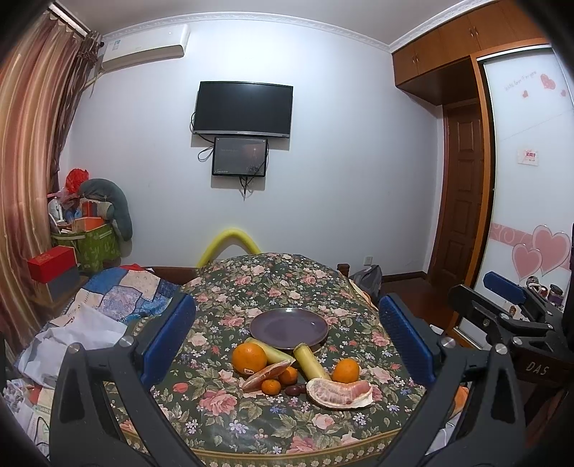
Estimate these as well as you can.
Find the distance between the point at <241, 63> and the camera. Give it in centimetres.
138 centimeters.
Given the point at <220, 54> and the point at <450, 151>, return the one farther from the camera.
The point at <450, 151>.
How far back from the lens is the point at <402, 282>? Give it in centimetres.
217 centimeters.
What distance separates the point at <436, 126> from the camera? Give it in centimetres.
188 centimeters.
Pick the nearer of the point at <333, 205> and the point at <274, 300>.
The point at <274, 300>.
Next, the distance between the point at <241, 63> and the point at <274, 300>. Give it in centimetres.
177 centimeters.
